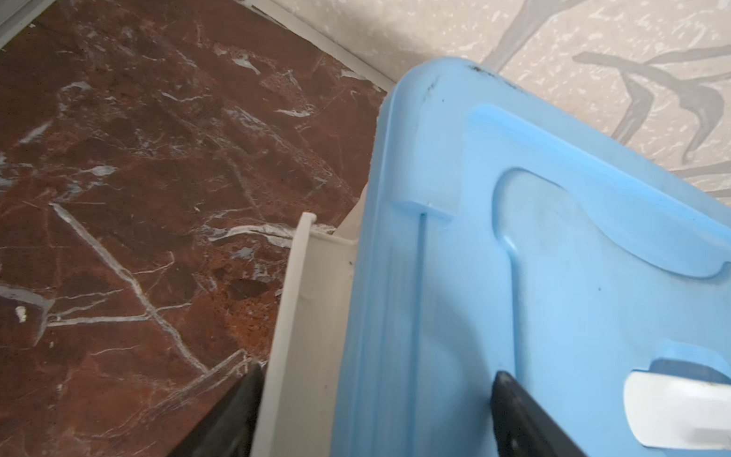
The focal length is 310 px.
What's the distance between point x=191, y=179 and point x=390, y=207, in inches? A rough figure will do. ~8 in.
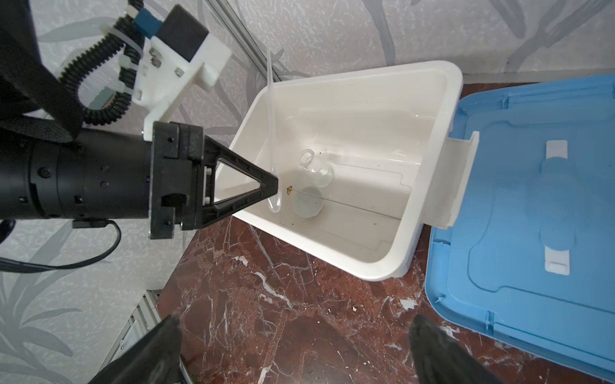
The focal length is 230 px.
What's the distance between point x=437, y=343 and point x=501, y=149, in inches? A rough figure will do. ~15 in.
